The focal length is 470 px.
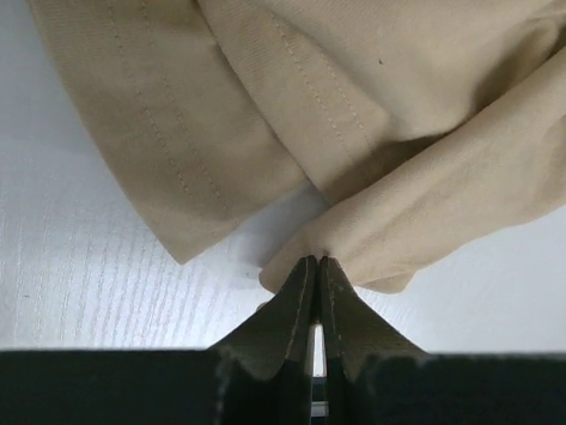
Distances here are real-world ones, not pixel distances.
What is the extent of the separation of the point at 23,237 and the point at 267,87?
0.258 ft

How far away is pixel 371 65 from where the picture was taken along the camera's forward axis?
0.115 meters

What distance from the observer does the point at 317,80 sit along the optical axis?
12.6 centimetres

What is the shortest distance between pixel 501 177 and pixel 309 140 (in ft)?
0.234

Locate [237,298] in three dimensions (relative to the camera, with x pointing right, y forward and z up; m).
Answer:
(-0.016, 0.168, -0.030)

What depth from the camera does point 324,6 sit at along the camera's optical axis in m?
0.102

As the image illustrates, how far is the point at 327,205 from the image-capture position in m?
0.158

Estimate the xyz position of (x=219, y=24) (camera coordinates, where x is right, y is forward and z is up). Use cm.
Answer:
(-1.5, 11.6, 4.6)

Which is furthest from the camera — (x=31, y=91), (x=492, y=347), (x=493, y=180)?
(x=492, y=347)

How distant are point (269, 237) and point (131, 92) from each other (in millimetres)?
63

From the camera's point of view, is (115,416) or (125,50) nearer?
(115,416)

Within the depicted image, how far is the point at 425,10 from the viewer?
11.2cm

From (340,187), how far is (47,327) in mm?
102

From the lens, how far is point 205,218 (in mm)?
141

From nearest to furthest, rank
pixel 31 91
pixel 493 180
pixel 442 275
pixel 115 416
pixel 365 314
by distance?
pixel 115 416
pixel 365 314
pixel 31 91
pixel 493 180
pixel 442 275

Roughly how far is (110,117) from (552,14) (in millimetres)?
129

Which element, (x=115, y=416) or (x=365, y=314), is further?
(x=365, y=314)

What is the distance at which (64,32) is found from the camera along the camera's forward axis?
11.0 centimetres

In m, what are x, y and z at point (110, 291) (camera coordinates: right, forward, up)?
(-0.054, 0.152, -0.025)

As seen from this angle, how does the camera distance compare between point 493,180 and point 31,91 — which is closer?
point 31,91

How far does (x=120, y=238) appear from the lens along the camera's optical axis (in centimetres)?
14.3

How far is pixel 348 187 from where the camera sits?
0.489 feet

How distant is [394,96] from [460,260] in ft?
0.314
